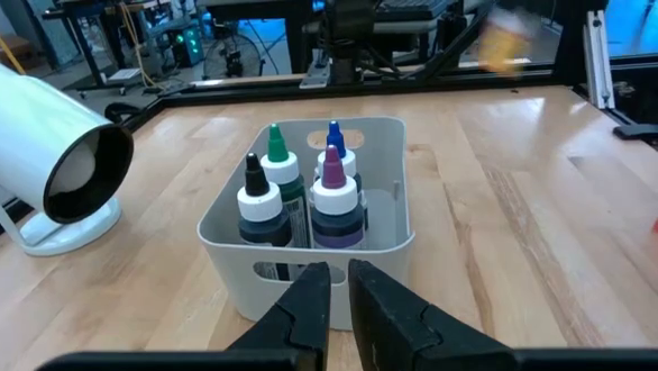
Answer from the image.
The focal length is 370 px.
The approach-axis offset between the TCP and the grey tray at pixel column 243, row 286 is 11.7 cm.
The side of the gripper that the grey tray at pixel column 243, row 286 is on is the left.
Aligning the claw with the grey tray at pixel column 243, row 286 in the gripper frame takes 5.0 cm left and 8.0 cm down.
